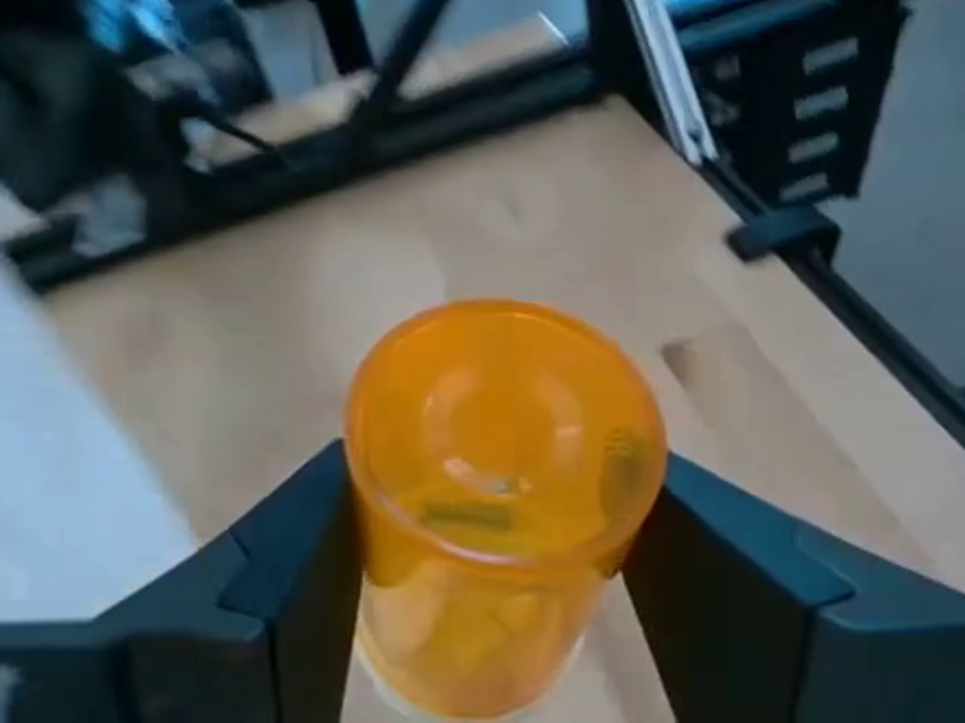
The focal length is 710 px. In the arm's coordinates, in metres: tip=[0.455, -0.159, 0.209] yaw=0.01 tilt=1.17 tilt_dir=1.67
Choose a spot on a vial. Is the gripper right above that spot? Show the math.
Vial: at (508, 480)
Spot straight below the gripper: (480, 458)
Gap right in the picture ≈ 0.005 m
Gap up in the picture ≈ -0.013 m
Picture right, in the arm's axes = (cos(yaw), sin(yaw)) = (cos(0.01), sin(0.01)) = (1.000, 0.010)
Picture up, in the arm's axes = (-sin(yaw), cos(yaw)) = (-0.010, 1.000)
Move = gap right × picture right + gap up × picture up = 0.005 × (1.000, 0.010) + (-0.013) × (-0.010, 1.000) = (0.005, -0.013) m
Goal = tip + move = (0.455, -0.159) + (0.005, -0.013) = (0.460, -0.172) m
Length of the move = √(0.005² + (-0.013)²) = 0.014 m
Lined up (within 0.02 m)? 0.014 < 0.02, so yes
